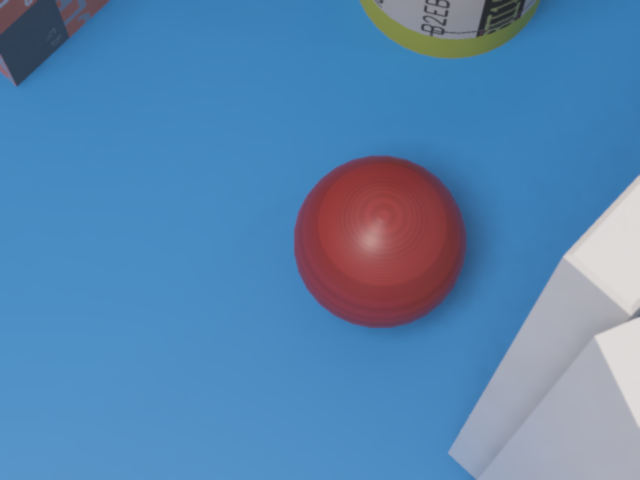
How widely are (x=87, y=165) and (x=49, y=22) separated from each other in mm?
46

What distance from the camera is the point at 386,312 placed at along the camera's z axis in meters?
0.405

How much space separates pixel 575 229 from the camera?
0.448 metres

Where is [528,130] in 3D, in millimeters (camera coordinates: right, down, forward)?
(67, -35, 458)

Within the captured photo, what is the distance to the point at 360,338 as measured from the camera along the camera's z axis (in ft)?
1.437

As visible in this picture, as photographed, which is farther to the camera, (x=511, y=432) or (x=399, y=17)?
(x=399, y=17)

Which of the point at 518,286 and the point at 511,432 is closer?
the point at 511,432

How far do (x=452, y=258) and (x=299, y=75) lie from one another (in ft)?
0.305

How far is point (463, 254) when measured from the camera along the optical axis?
0.413 metres

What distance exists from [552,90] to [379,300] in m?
0.106

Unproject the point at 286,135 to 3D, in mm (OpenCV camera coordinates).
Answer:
(-11, -33, 457)

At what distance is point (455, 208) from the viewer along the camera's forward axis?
411 mm

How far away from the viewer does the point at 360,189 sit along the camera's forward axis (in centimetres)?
40.1

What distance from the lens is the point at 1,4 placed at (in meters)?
0.416

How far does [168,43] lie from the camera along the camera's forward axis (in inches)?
18.37

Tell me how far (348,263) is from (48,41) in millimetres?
131

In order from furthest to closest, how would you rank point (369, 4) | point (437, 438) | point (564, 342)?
point (369, 4)
point (437, 438)
point (564, 342)
